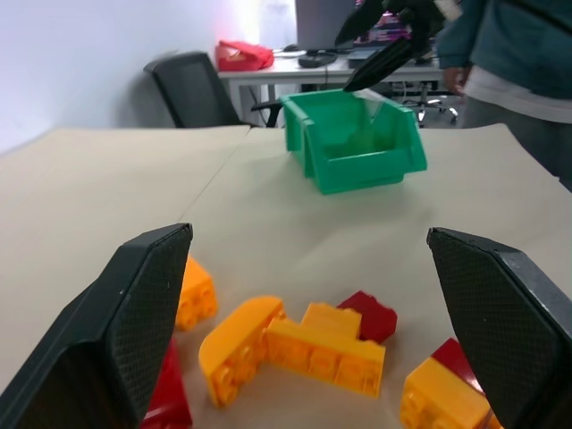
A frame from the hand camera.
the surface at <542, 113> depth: 857 mm
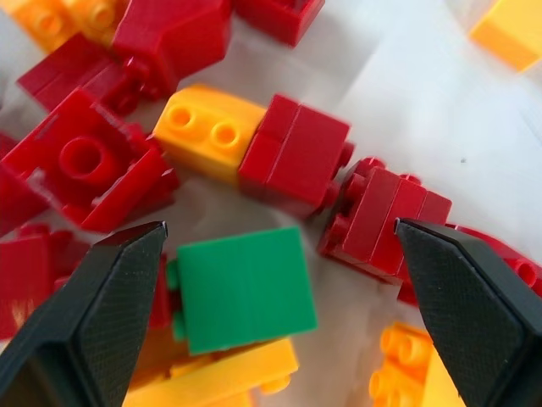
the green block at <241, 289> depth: 96 mm
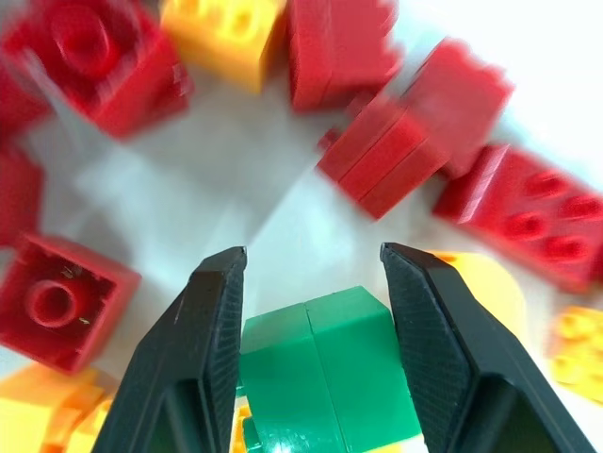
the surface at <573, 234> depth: 119 mm
